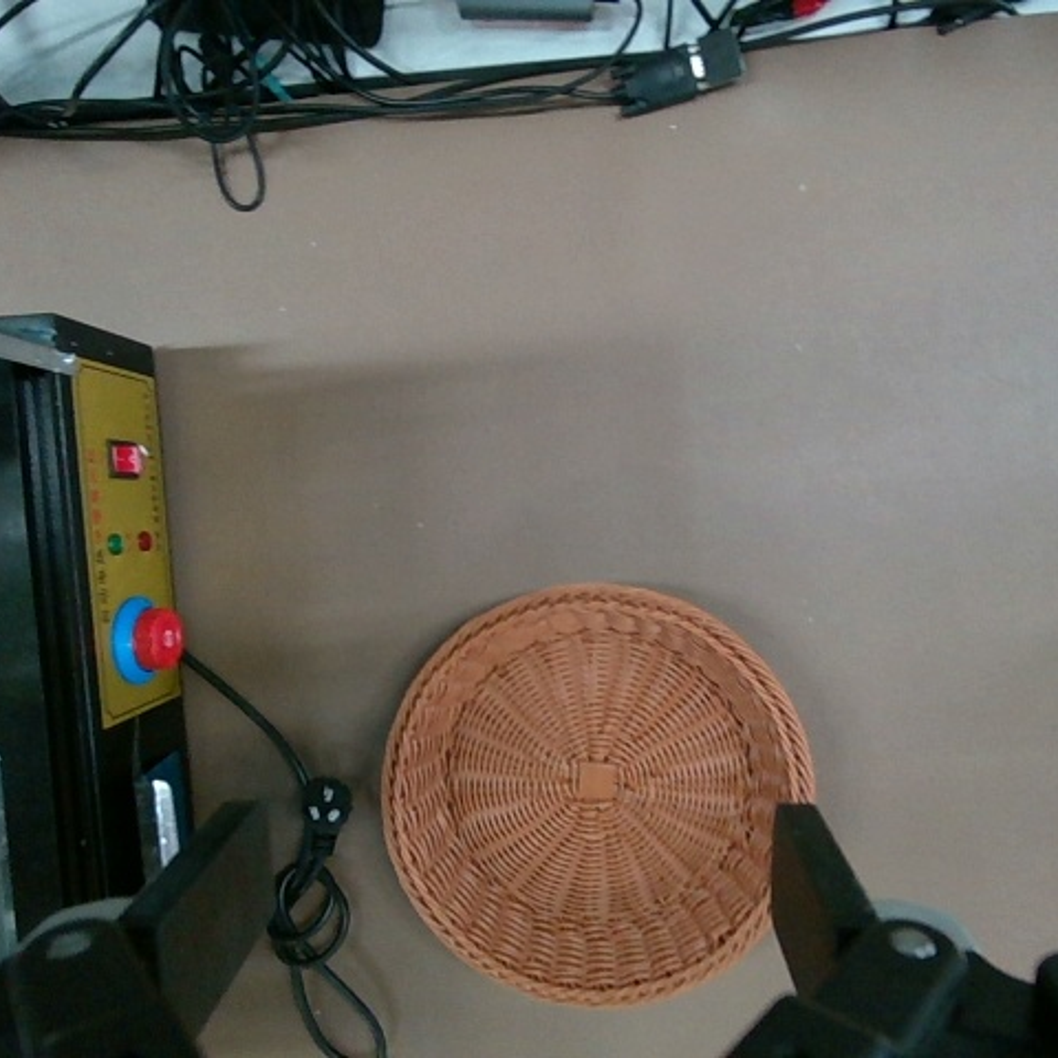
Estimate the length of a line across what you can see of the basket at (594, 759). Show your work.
True span ~ 28.9 cm
Opposite edges: (522, 988), (662, 596)
Span in pixels = sqrt((662 - 522)**2 + (988 - 596)**2) = 416 px
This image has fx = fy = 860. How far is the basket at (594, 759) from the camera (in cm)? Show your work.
Depth = focal length * true span / span in pixels = 860 * 28.9 / 416 = 59.7 cm
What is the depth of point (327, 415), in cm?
62.5
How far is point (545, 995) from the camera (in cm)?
58.4
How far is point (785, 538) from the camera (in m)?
0.621
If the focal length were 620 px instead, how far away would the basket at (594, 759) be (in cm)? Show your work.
Depth = focal length * true span / span in pixels = 620 * 28.9 / 416 = 43.1 cm
